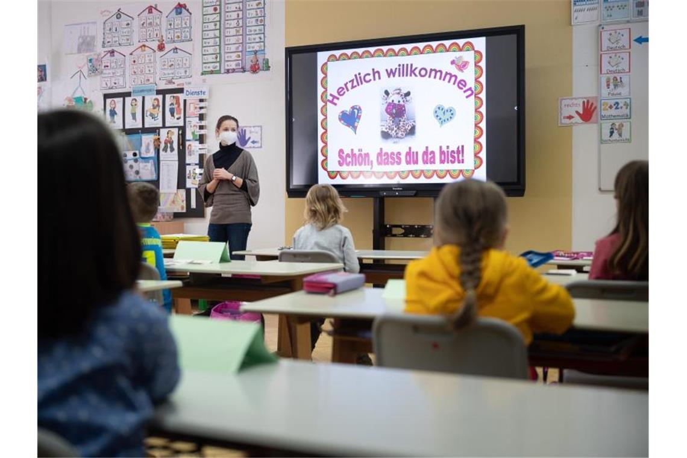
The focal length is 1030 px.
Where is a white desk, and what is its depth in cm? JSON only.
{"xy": [357, 252], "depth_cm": 511.1}
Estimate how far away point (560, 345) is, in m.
2.951
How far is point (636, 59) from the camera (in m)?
5.466
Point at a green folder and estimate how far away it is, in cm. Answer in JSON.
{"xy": [217, 344], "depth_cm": 235.5}
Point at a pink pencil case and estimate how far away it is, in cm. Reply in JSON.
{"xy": [332, 282], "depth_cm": 315.1}
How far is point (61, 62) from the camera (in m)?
7.192
